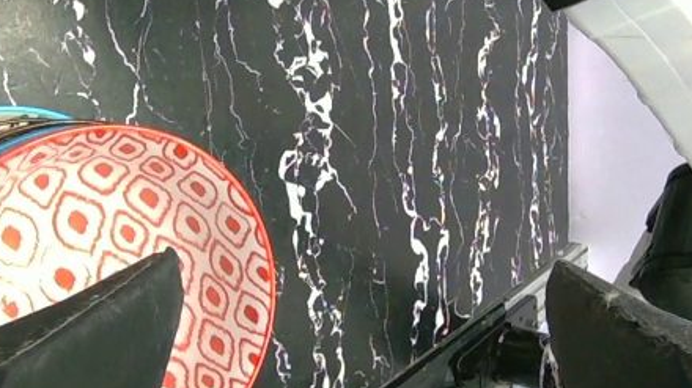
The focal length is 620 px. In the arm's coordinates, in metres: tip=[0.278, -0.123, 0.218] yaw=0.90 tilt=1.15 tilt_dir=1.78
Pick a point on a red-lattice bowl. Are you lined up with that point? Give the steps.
Red-lattice bowl: pixel (84, 200)
Where the gripper would land if lowered straight down: (84, 218)
Offset right in the picture ≈ -0.001 m
Offset up in the picture ≈ 0.007 m
Picture right, in the arm's axes = (cos(yaw), sin(yaw)) = (cos(0.90), sin(0.90)) = (0.622, 0.783)
Picture up, in the arm's axes = (-sin(yaw), cos(yaw)) = (-0.783, 0.622)
Move = offset right * picture right + offset up * picture up = -0.001 * (0.622, 0.783) + 0.007 * (-0.783, 0.622) = (-0.006, 0.004) m
New position = tip + move = (0.278, -0.123) + (-0.006, 0.004) = (0.272, -0.119) m
Distance to move = sqrt((-0.006)^2 + 0.004^2) = 0.007 m
Lined up (within 0.02 m)? 0.007 < 0.02, so yes
